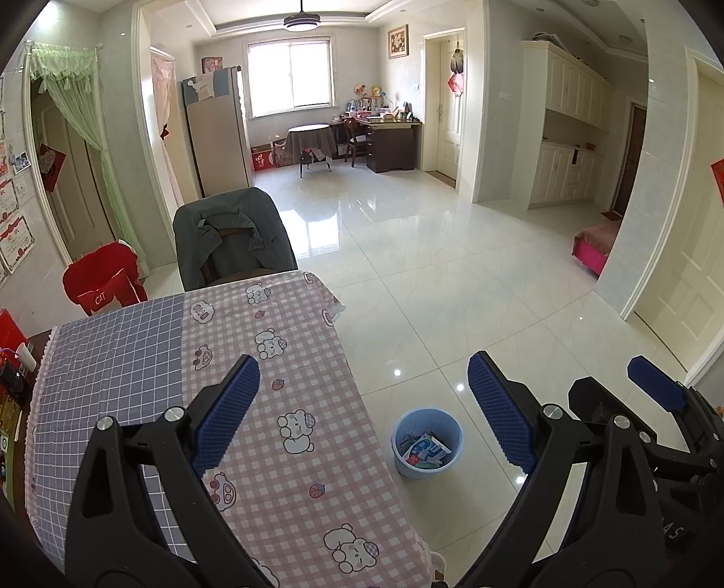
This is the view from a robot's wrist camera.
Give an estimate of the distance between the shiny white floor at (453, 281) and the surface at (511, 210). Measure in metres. approximately 1.72 m
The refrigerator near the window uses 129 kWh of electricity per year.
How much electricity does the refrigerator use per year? 129 kWh
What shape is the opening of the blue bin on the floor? Round
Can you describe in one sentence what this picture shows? A wide view of a bright home interior with a glossy tiled floor, a cloth-covered table in front, a fridge and desk near a window at the back, and black and blue gripper jaws in the foreground.
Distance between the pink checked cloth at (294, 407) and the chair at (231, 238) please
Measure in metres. approximately 1.02 m
